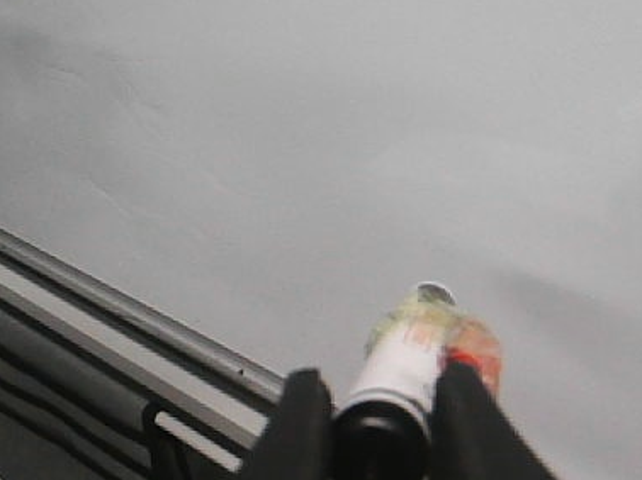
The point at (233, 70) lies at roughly 34.7 centimetres from the camera.
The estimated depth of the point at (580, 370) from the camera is 30.3 centimetres.
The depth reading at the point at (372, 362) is 12.8 centimetres.
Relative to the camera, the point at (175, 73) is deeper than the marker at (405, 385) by 25.8 centimetres.
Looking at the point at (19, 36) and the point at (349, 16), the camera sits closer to the point at (349, 16).
